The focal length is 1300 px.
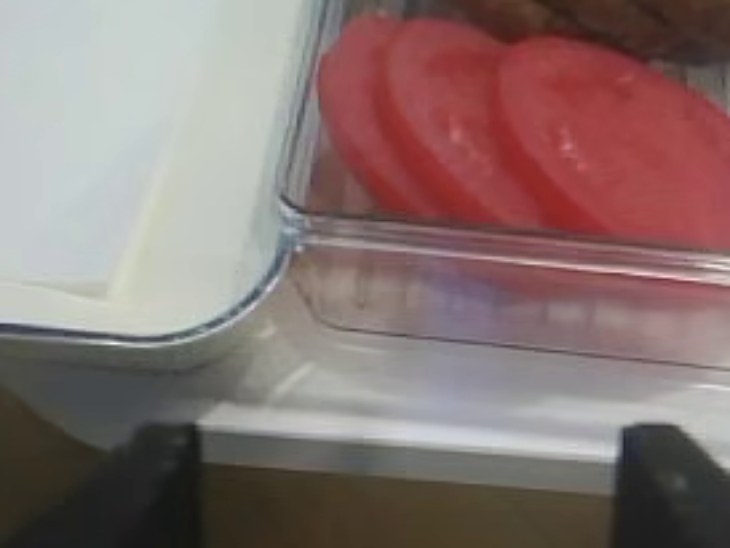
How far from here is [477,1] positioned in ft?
1.06

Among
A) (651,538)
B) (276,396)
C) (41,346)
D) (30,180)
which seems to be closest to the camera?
(651,538)

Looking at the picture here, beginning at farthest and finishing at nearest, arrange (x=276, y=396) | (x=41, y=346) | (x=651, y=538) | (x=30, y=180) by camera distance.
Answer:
(x=30, y=180), (x=276, y=396), (x=41, y=346), (x=651, y=538)

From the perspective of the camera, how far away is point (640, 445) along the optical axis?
111mm

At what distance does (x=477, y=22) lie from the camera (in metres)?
0.33

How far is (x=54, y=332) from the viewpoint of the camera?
27.8cm

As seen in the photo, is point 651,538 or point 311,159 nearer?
point 651,538

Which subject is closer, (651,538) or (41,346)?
(651,538)

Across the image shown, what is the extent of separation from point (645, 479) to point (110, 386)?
0.21 m

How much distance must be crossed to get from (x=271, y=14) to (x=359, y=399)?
0.12 meters

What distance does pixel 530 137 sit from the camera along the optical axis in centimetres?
28.7

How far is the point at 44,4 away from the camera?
37.1cm

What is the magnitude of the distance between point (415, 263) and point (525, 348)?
41 millimetres

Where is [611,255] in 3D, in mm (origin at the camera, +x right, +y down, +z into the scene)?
(50, -4, 264)

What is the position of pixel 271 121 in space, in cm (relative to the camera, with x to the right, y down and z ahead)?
(-2.5, -4.1, 34.7)

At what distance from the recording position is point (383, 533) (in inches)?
43.84

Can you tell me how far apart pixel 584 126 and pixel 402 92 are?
45 millimetres

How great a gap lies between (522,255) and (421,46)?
6.6 centimetres

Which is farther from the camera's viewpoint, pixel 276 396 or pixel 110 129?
pixel 110 129

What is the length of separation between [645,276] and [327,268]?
7.1cm

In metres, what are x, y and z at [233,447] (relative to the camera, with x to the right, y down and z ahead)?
(-0.030, 0.040, 0.302)

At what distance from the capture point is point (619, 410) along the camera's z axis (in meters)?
0.30

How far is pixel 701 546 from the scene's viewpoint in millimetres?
91
